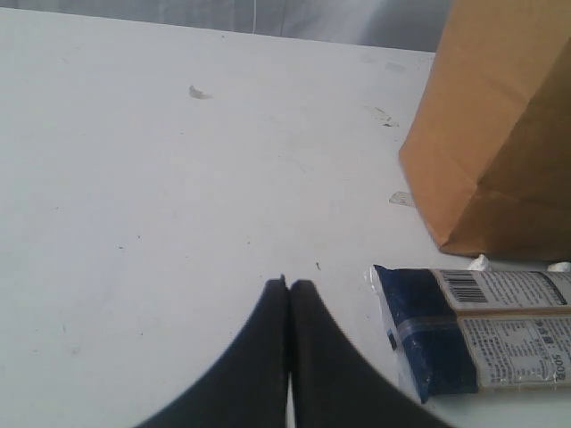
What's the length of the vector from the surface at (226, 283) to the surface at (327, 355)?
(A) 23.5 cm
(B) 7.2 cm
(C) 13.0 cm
(A) 23.5 cm

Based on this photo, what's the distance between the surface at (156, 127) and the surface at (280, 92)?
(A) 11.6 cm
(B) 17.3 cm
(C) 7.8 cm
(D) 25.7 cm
(B) 17.3 cm

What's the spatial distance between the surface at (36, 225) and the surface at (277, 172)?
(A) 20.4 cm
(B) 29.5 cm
(A) 20.4 cm

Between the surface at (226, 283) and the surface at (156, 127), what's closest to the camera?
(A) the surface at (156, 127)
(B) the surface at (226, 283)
(B) the surface at (226, 283)

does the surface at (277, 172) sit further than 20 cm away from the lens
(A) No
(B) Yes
(B) Yes

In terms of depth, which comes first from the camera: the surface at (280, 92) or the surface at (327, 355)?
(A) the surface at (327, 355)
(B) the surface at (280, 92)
(A) the surface at (327, 355)

